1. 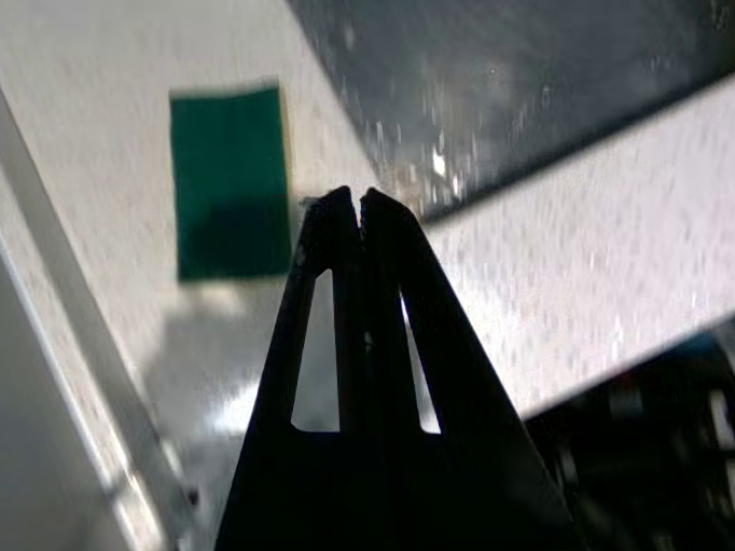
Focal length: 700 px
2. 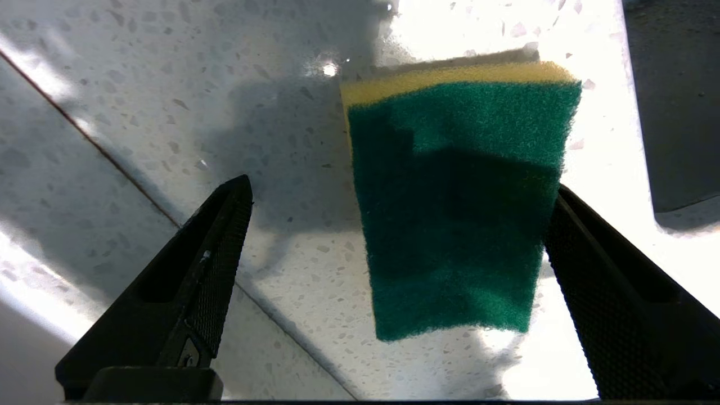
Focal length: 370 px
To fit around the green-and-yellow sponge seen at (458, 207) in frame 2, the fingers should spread 2 inches.
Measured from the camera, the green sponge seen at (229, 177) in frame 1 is 13 inches away.
